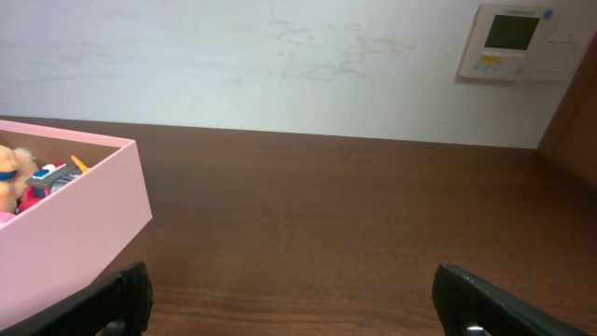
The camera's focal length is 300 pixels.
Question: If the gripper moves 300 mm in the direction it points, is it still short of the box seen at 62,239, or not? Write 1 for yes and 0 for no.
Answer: 0

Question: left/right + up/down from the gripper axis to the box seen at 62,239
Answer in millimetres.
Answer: Move the gripper 188 mm to the left and 82 mm down.

